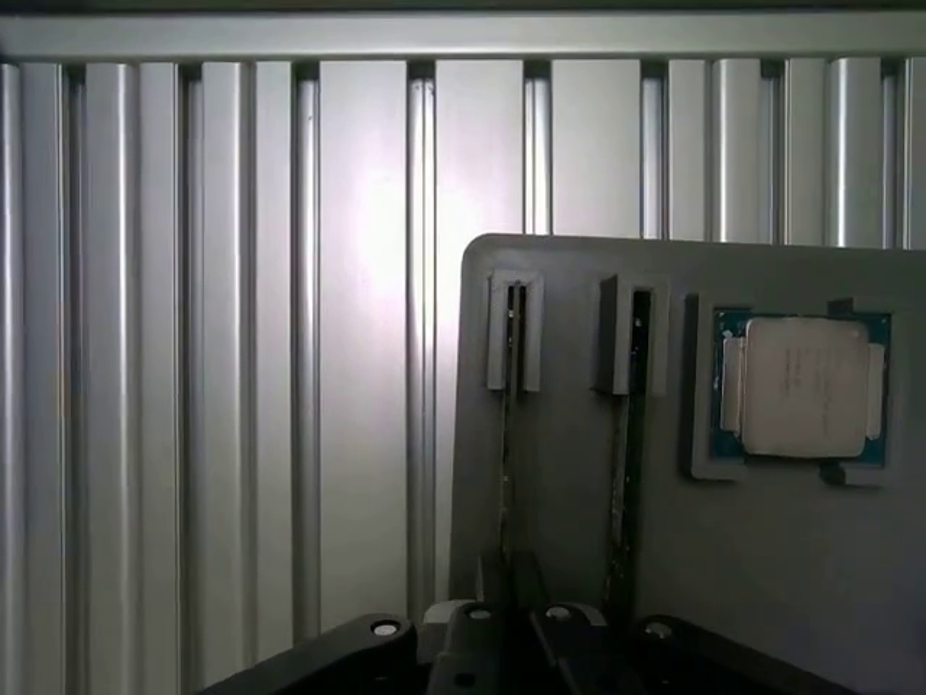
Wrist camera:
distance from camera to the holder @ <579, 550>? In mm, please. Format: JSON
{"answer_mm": 185}
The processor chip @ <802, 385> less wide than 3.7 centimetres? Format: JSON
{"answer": false}
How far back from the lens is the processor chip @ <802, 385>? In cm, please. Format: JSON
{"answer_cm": 17.1}
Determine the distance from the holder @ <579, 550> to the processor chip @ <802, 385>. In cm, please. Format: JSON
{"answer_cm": 8.6}
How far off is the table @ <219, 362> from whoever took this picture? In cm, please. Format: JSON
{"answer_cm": 19.5}
